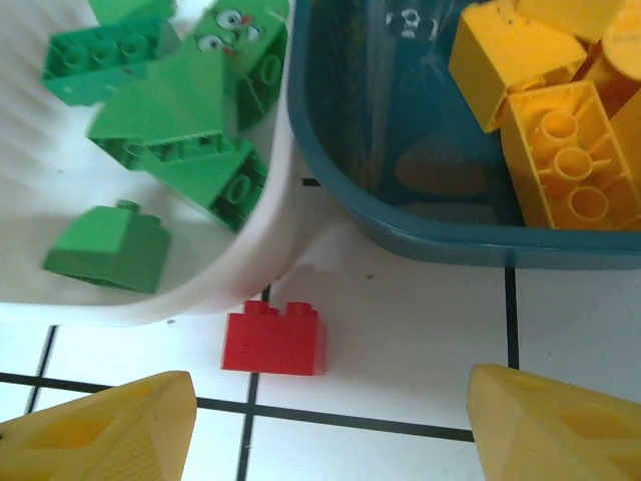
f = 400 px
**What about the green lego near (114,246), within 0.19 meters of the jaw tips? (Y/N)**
Y

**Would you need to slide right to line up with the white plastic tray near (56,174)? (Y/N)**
N

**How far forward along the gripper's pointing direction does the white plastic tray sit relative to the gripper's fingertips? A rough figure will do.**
around 0.13 meters

